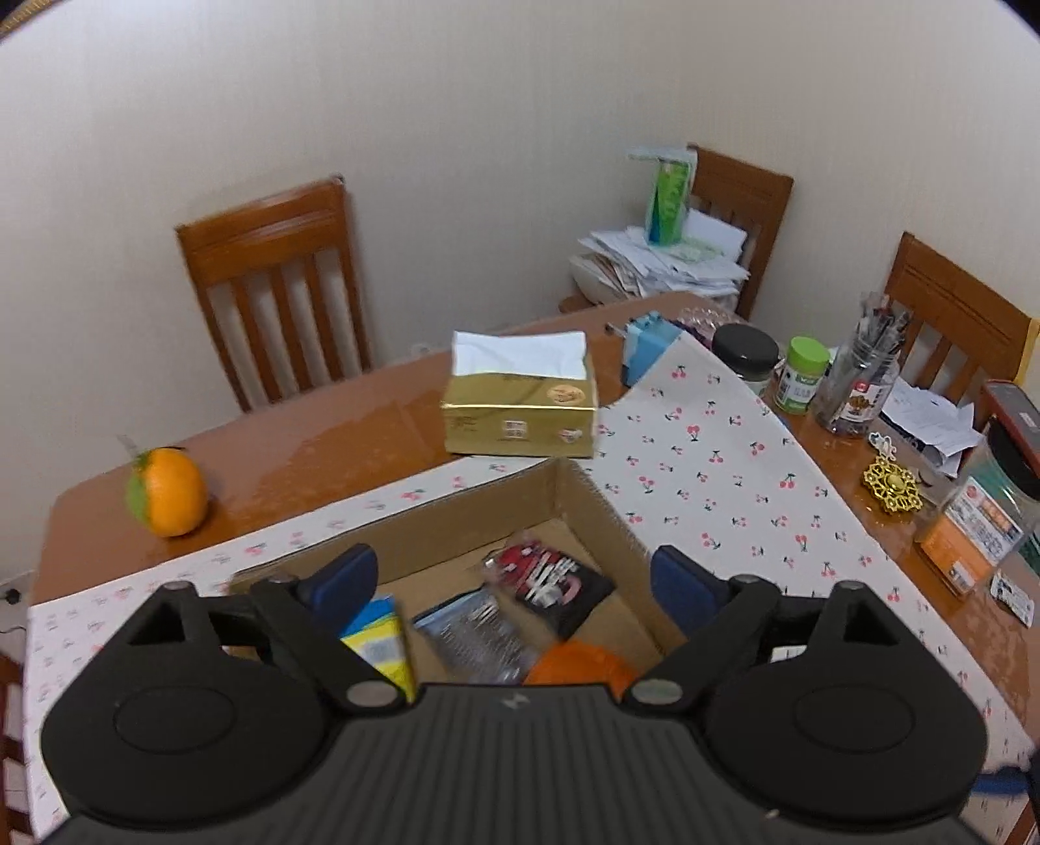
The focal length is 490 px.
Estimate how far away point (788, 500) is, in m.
0.38
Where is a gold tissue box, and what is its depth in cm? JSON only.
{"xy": [520, 403], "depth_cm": 40.1}
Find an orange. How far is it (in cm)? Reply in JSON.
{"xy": [169, 494], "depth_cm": 33.7}
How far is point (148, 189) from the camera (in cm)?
70.2
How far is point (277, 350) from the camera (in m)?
1.04
